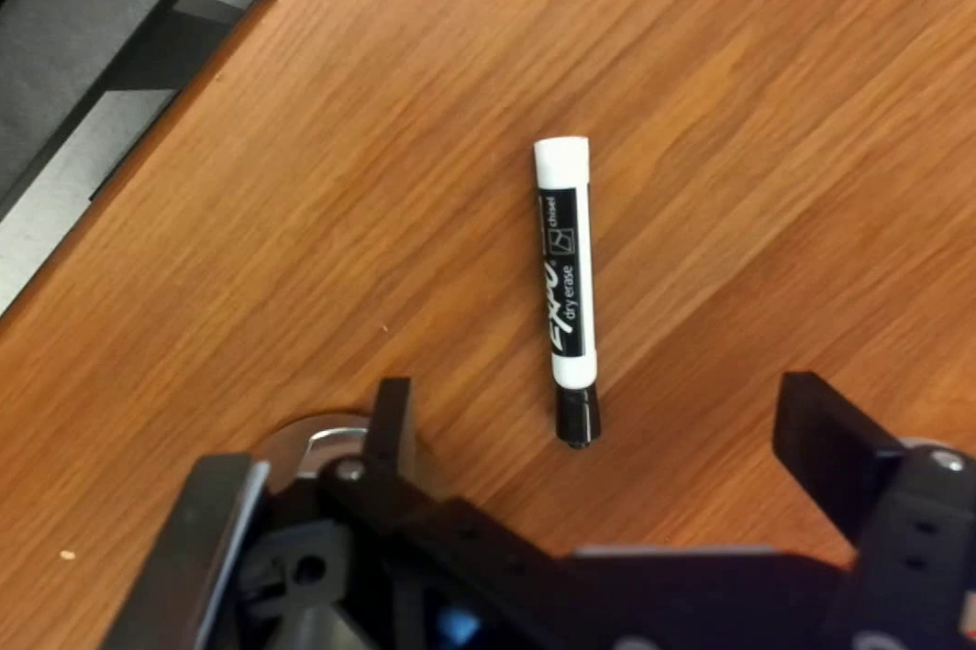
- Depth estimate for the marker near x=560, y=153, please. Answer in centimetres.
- It's roughly 23.3cm from the lens.
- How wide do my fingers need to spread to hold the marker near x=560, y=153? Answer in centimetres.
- About 1.7cm.
